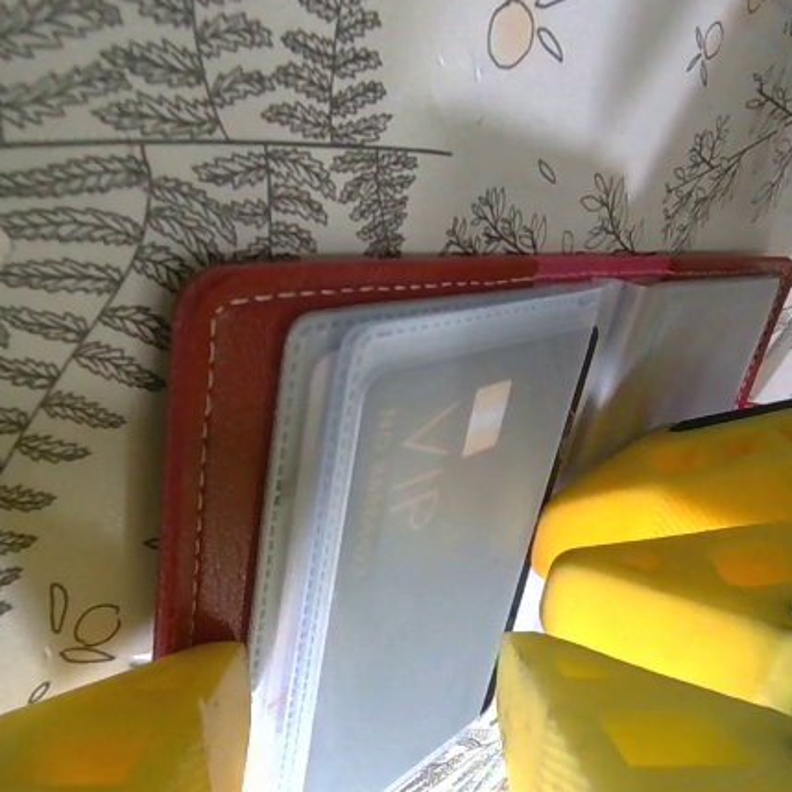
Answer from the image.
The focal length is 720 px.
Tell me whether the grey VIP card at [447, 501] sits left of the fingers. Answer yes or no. no
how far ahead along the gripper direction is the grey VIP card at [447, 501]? 20 millimeters
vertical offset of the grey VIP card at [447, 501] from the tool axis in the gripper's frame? 14 millimeters up
